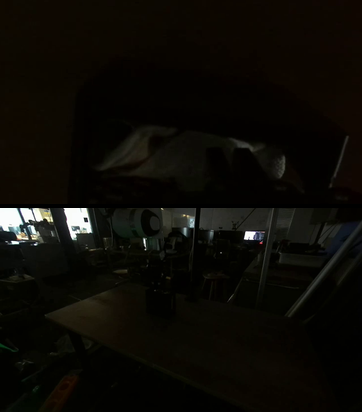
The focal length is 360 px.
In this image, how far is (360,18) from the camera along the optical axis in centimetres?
28.9

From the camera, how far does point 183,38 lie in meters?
0.292

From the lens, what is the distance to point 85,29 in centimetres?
28.9

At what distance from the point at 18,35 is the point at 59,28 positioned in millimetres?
34

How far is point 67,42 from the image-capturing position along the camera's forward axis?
0.957ft

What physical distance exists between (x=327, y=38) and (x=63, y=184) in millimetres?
259

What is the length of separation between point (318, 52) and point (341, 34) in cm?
2.2

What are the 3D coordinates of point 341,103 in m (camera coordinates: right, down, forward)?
(0.133, 0.002, 0.307)

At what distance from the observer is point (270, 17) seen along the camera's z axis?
0.945ft

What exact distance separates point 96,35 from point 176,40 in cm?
6.4

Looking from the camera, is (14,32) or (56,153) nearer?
(14,32)

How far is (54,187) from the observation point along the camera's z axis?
327 millimetres

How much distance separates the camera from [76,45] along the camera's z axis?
0.293 m

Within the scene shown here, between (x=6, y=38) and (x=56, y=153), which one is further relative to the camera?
(x=56, y=153)

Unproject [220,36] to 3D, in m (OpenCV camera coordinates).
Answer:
(0.031, -0.052, 0.292)

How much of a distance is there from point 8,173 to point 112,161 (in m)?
0.189

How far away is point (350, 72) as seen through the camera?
0.300m

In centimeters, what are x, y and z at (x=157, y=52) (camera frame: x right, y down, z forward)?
(-1.9, -4.0, 29.4)

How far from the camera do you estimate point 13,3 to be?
28.3 centimetres
